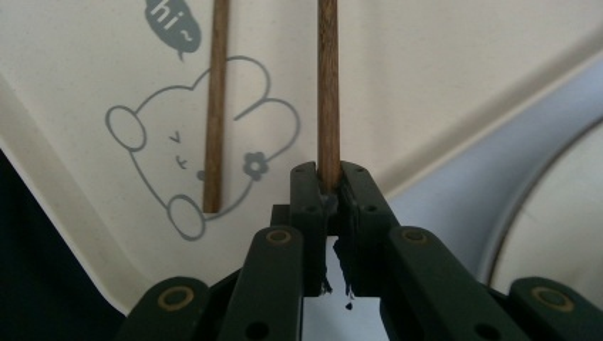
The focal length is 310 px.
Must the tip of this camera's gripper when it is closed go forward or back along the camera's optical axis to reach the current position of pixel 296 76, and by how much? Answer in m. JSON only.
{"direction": "forward", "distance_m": 0.022}

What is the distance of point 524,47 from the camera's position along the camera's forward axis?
0.133 metres

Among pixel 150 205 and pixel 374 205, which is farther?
pixel 150 205

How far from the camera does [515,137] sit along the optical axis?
0.136 metres

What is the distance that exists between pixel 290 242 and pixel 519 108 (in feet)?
0.396

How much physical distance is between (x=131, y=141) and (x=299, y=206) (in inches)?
3.77

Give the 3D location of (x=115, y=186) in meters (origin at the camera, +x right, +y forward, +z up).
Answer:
(-0.082, 0.136, -0.007)

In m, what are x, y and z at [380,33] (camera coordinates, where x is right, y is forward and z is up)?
(0.035, 0.134, 0.060)

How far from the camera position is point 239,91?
5.32 inches

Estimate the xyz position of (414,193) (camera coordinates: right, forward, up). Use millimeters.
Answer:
(51, 138, -11)

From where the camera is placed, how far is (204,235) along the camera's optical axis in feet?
0.449

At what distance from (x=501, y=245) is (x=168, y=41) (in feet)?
0.522

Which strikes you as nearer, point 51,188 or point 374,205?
point 374,205

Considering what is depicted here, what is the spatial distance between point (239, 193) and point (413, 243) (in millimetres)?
86

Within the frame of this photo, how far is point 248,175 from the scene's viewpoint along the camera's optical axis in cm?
13.6

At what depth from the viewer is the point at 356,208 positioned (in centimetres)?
8.0

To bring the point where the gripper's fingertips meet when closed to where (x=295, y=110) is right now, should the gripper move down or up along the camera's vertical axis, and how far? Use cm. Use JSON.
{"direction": "up", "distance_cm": 3.3}

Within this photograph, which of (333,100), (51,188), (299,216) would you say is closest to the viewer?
(299,216)

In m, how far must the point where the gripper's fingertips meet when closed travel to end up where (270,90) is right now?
0.052

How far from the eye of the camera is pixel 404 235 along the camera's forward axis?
0.072 meters

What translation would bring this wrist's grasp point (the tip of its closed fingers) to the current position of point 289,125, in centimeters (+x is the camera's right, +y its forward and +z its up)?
(-1.4, 2.3, 2.6)

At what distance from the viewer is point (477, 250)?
139mm

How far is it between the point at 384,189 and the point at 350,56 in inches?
2.36

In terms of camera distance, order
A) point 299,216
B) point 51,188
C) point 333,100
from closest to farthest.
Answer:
1. point 299,216
2. point 333,100
3. point 51,188

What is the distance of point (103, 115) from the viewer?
136mm

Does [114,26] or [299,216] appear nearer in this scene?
[299,216]

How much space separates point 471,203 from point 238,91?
0.115m
